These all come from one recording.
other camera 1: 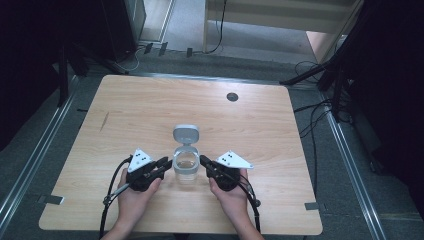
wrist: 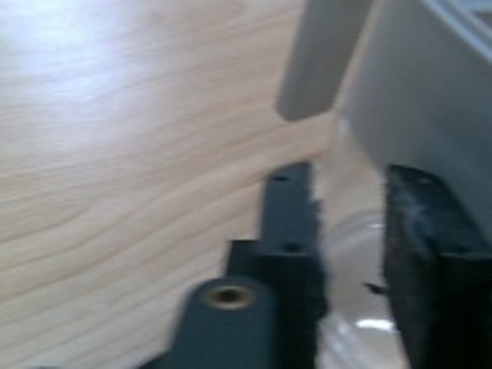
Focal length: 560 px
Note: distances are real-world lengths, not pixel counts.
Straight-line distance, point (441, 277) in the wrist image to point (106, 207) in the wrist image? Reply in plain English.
A straight line from point (441, 277) in the wrist image to point (106, 207) in the wrist image would be 12.8 centimeters long.

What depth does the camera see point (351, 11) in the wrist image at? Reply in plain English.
Judging by eye, point (351, 11) in the wrist image is 15.8 centimeters from the camera.

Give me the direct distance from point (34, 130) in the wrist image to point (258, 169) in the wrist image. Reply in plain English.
From point (34, 130) in the wrist image to point (258, 169) in the wrist image it is 7.8 centimeters.

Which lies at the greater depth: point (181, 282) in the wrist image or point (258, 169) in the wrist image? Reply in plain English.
Of the pair point (181, 282) in the wrist image and point (258, 169) in the wrist image, the one farther out is point (258, 169) in the wrist image.

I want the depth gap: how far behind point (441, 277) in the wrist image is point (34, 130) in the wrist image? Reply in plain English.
With point (441, 277) in the wrist image set to zero depth, point (34, 130) in the wrist image sits at 12.5 centimeters.

